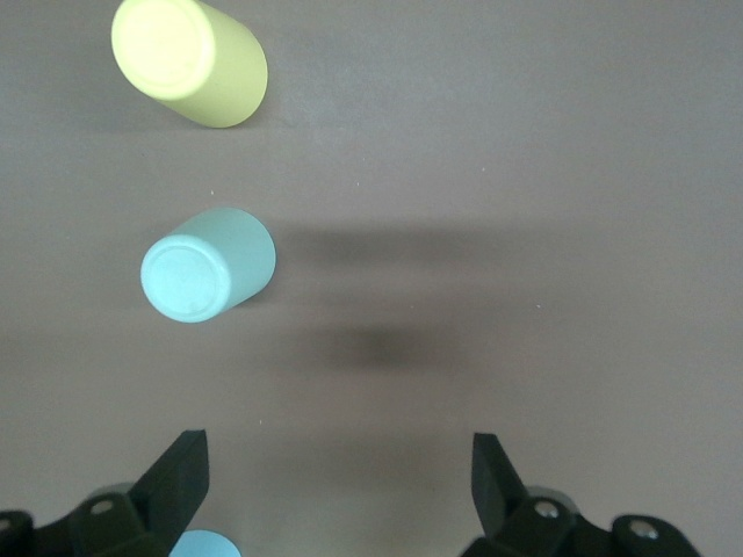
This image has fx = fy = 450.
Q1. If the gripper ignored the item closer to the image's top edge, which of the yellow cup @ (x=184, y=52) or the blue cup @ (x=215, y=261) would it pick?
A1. the blue cup

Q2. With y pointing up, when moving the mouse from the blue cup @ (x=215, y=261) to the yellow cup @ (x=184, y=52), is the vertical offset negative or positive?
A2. positive

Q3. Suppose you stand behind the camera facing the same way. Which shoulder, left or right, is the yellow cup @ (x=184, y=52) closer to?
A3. left

